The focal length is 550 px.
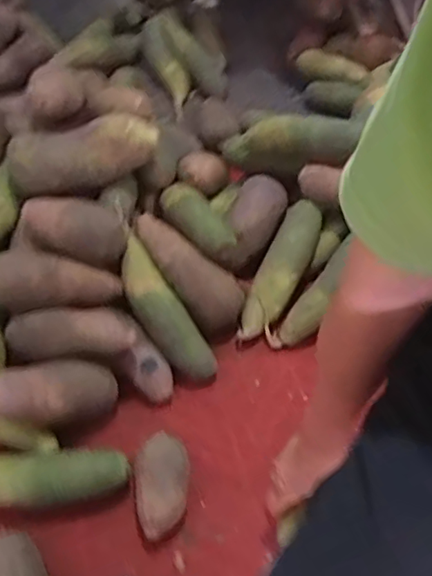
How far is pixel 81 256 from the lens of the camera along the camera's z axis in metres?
0.721

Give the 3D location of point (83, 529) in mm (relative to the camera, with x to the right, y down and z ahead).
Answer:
(-150, 276, 612)

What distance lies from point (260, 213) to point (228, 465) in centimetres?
35.2

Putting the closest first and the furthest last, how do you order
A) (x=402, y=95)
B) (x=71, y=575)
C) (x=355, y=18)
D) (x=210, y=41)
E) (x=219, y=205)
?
(x=402, y=95), (x=71, y=575), (x=219, y=205), (x=355, y=18), (x=210, y=41)

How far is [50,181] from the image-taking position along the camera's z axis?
2.448ft

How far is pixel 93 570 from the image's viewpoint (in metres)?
0.586

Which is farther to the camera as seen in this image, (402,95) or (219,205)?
(219,205)

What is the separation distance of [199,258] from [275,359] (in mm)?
170

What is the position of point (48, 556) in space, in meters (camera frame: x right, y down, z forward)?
(-0.183, 0.296, 0.590)

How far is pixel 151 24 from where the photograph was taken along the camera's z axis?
1180 millimetres

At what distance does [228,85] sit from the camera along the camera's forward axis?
43.59 inches

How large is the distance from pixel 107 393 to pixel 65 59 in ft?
2.285

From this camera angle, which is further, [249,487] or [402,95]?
[249,487]

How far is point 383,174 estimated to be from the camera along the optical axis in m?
0.313

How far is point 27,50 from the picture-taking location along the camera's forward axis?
1233 mm

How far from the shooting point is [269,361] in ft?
2.434

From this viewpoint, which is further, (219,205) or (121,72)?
(121,72)

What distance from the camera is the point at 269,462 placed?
25.49 inches

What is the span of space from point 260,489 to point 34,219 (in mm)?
441

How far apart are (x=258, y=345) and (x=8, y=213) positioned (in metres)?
0.375

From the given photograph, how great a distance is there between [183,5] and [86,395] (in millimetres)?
929

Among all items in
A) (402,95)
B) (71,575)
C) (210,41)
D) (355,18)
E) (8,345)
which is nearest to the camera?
(402,95)

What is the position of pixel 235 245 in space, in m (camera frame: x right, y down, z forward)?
(0.029, -0.058, 0.779)
